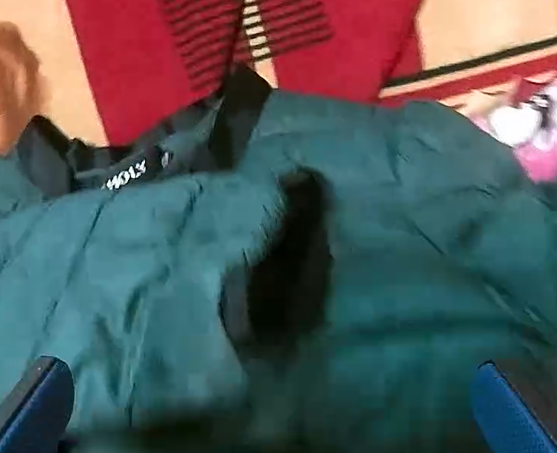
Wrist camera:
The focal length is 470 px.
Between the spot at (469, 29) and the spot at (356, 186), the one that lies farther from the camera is the spot at (469, 29).
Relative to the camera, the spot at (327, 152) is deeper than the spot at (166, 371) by 4 inches.
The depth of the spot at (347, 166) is 9 inches.
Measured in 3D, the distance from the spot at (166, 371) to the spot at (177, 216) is 3 inches.
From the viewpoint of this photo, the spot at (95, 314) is 7 inches away.
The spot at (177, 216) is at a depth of 8 inches.
